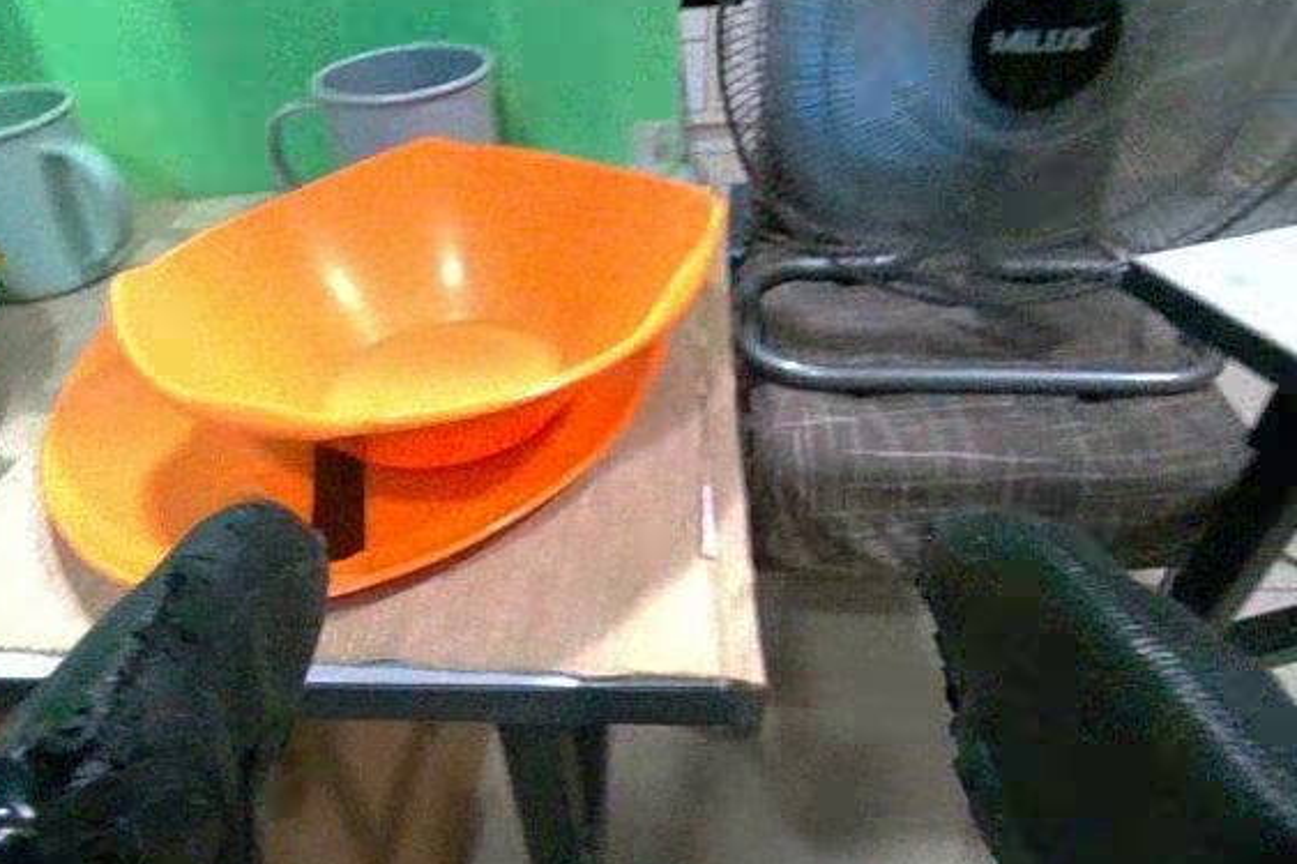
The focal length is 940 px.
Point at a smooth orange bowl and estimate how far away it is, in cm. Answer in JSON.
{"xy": [413, 307], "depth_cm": 36.2}
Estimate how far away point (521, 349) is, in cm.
34.1
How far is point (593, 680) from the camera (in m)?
0.238
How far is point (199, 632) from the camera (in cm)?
7.1
